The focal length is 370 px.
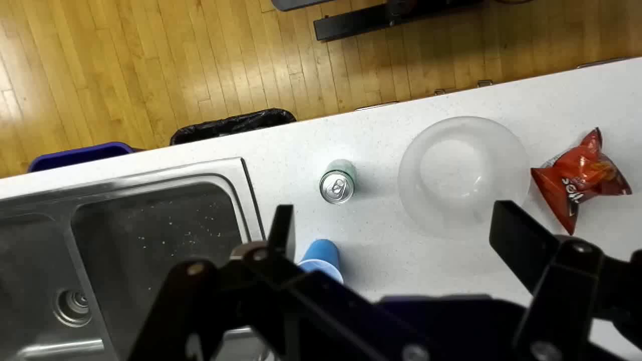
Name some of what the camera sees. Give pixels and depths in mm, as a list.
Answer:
- bowl (461, 172): 654 mm
- red packet (585, 176): 587 mm
- counter (376, 220): 693 mm

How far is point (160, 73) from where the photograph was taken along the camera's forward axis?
5.086 ft

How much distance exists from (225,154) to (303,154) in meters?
0.15

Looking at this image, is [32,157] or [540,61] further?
[32,157]

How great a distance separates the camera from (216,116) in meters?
1.58

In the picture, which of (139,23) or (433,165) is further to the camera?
(139,23)

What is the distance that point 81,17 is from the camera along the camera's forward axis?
1.52 meters

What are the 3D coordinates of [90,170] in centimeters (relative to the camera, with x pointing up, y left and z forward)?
(1.2, 46.6, 72.9)

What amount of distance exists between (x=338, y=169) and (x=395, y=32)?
1.04 m

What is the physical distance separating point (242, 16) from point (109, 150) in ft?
2.37

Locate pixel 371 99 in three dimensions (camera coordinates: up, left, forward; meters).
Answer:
(0.316, -0.193, 1.502)

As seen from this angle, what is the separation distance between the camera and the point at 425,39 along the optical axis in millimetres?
1429

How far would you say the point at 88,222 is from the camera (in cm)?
77.8

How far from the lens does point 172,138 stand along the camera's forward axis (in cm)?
108.9

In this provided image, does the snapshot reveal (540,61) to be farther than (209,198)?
Yes

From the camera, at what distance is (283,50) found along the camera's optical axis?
1.49m

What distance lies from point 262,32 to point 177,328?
1538 millimetres

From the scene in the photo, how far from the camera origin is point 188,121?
159.1cm
